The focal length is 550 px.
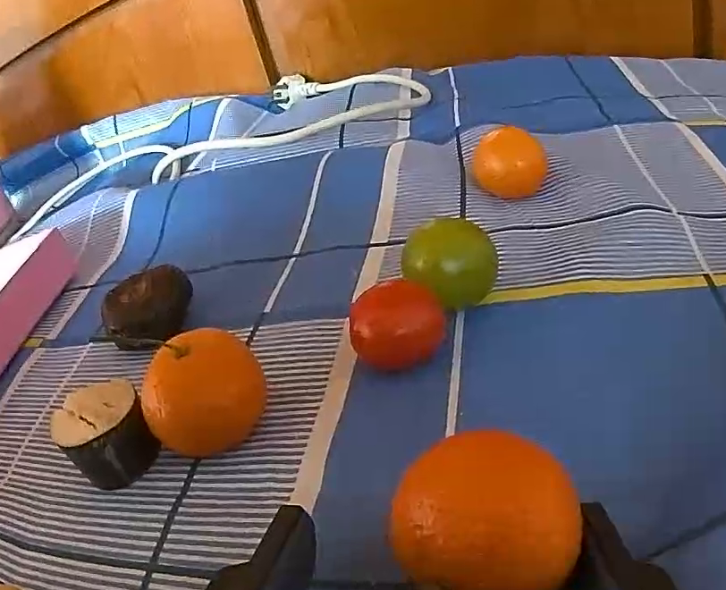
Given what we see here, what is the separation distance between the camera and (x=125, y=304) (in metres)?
0.216

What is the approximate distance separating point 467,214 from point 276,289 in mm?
90

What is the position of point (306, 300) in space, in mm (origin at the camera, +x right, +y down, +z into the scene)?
(-23, 2, 218)

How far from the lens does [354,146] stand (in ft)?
1.059

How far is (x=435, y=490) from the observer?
0.095 m

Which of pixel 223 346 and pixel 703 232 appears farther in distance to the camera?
pixel 703 232

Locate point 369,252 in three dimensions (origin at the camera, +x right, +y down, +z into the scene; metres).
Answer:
(0.003, -0.018, 0.236)

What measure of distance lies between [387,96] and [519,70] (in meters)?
0.103

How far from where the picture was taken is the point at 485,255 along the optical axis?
0.583 ft

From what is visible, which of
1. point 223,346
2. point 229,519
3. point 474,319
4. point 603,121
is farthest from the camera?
point 603,121

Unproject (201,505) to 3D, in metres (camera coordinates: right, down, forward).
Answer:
(-0.048, 0.058, 0.145)

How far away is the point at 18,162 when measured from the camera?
522mm

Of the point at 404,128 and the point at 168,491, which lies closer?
the point at 168,491

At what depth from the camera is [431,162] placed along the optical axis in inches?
11.33

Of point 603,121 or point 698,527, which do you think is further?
point 603,121

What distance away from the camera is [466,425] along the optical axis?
0.477ft

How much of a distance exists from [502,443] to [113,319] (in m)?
0.173

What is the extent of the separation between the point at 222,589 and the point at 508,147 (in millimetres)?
212

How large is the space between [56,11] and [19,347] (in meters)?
0.399

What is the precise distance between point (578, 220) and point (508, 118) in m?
0.126

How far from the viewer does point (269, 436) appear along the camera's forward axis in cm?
16.2

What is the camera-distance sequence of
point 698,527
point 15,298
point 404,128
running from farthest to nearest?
point 404,128
point 15,298
point 698,527

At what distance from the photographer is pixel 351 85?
413mm
